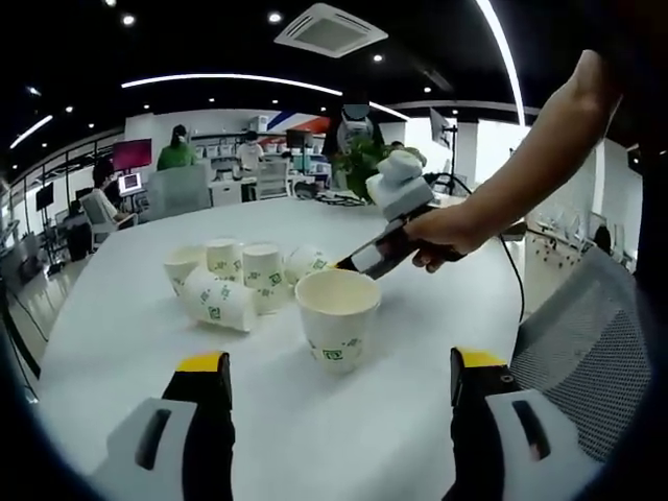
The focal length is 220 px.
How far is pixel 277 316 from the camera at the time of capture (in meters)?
0.279

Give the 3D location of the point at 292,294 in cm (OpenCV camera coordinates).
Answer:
(-7.1, 6.9, 32.6)

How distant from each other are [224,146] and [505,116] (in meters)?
6.759

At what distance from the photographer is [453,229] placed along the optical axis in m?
0.207

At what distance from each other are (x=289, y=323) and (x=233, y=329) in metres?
0.075

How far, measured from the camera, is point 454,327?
0.846 ft

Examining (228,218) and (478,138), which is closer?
(228,218)

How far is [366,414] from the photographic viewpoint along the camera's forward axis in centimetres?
15.3

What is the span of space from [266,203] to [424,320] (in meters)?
0.994

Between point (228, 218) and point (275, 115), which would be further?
point (275, 115)

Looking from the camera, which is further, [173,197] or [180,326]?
[173,197]

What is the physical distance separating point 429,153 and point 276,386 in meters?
6.107

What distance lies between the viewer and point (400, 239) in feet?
0.770

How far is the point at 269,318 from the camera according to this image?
0.898 feet

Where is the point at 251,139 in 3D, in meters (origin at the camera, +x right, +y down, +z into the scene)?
(-1.694, -2.117, 3.620)

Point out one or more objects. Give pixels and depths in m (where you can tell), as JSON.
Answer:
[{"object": "white counter", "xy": [125, 344]}, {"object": "upright paper cup", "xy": [337, 316], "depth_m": 0.155}]

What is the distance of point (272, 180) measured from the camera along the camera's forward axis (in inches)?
114.34

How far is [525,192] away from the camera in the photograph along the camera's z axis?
0.164 metres
